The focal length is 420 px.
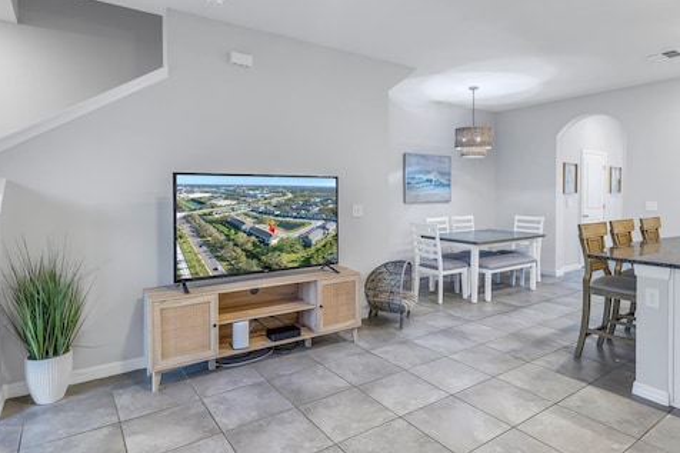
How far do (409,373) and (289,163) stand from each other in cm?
215

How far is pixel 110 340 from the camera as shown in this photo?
332cm

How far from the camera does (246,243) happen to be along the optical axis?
348cm

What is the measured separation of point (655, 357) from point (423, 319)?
7.38 feet

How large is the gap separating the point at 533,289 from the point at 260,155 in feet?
13.8

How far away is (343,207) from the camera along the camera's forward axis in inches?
172

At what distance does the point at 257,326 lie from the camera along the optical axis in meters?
3.82

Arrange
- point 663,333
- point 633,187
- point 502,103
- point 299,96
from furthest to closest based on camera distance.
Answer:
point 502,103
point 633,187
point 299,96
point 663,333

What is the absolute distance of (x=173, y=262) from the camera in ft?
11.1

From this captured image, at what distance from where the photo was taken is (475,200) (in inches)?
284

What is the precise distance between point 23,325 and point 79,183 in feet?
3.34

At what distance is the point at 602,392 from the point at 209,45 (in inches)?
157

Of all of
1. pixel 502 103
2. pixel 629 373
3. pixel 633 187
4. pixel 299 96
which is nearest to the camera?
pixel 629 373

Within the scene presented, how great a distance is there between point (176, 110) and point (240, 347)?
6.43ft

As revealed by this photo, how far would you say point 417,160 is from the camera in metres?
6.42

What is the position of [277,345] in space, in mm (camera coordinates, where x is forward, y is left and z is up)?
(3623, 522, -1014)

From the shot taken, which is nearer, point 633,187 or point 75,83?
point 75,83

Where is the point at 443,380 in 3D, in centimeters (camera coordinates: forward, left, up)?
(306, -77, -113)

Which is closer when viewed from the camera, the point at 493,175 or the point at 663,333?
the point at 663,333

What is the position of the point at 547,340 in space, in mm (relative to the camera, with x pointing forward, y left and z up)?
(3805, -1928, -1059)

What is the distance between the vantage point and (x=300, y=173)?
13.3 ft

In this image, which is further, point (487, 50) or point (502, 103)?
point (502, 103)

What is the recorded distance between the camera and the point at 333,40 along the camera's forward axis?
4018mm
